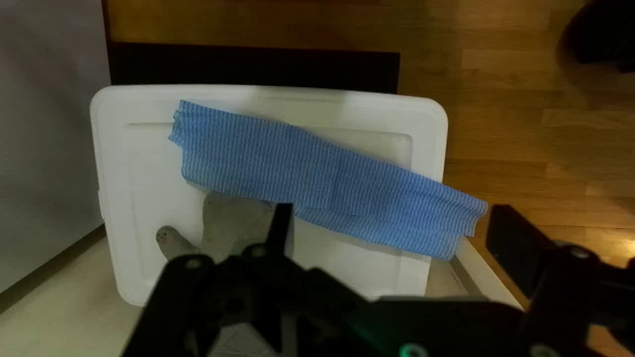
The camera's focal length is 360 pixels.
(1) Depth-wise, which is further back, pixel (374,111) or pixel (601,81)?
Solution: pixel (601,81)
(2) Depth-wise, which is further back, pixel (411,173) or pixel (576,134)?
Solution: pixel (576,134)
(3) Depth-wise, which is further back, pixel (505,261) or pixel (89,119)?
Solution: pixel (89,119)
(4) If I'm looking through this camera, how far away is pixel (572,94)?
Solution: about 117.8 cm
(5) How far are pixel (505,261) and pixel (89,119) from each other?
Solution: about 111.5 cm
